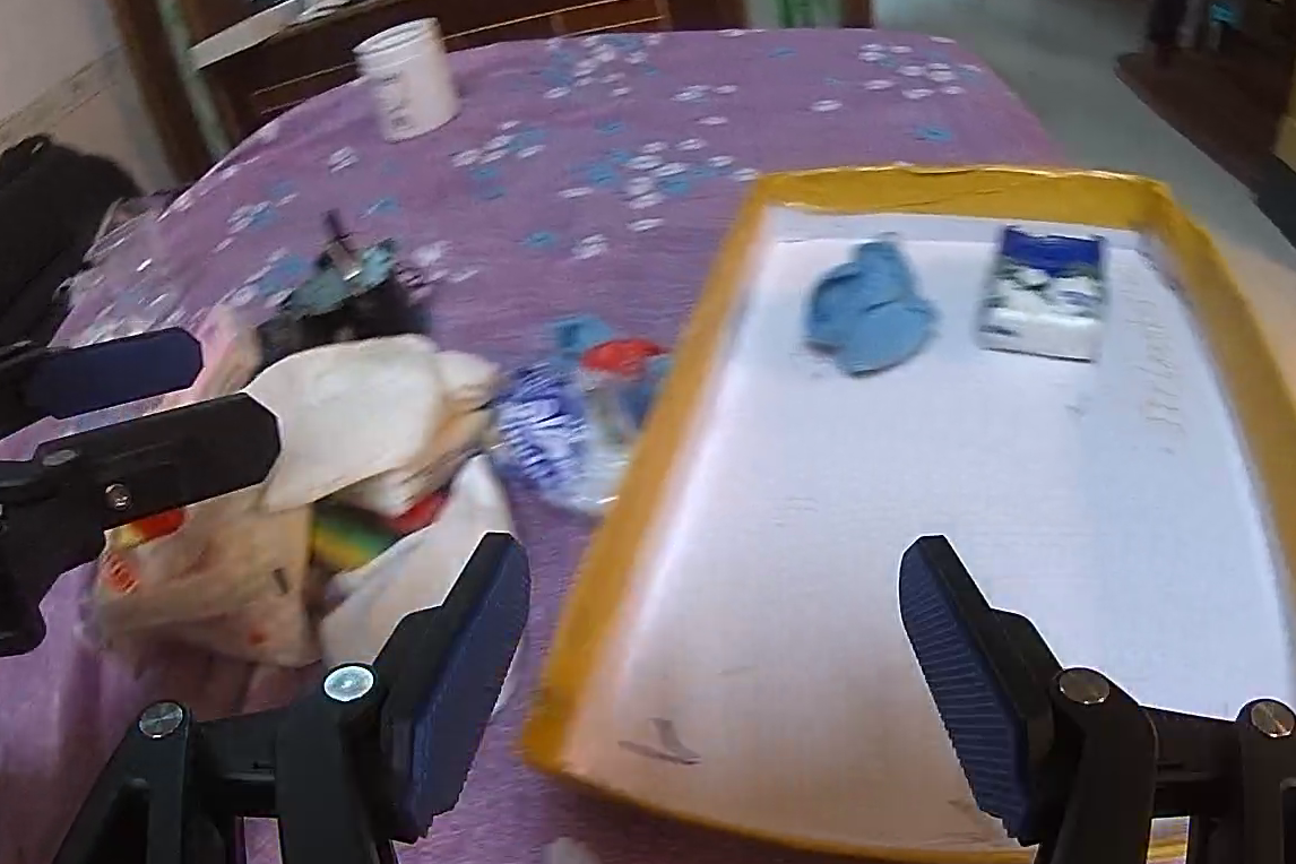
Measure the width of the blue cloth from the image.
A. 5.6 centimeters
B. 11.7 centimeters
A.
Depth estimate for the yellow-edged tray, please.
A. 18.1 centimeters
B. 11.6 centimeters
A.
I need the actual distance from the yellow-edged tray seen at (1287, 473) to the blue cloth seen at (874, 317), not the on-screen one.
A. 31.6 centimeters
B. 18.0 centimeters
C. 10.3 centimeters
B.
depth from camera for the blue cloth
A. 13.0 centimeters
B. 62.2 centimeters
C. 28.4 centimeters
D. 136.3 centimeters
C.
